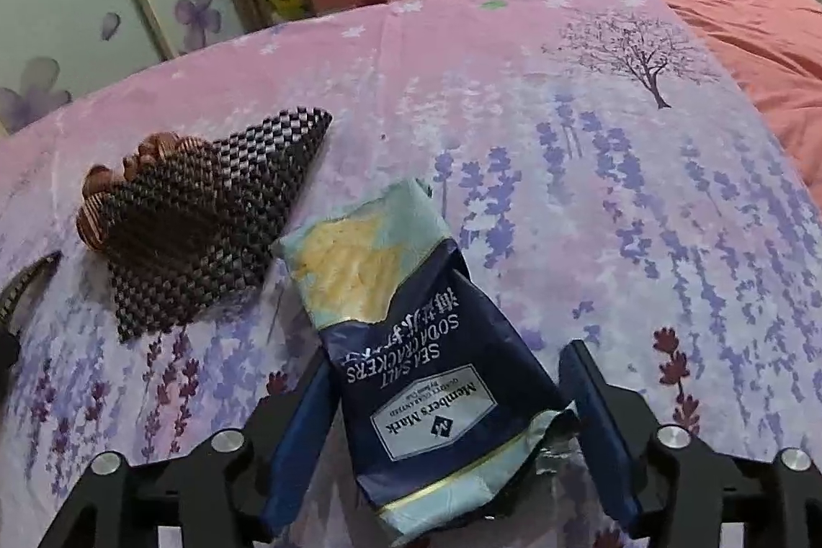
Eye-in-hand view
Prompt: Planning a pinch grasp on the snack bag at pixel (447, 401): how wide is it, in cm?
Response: 4.6 cm

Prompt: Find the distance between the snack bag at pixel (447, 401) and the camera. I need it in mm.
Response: 102 mm

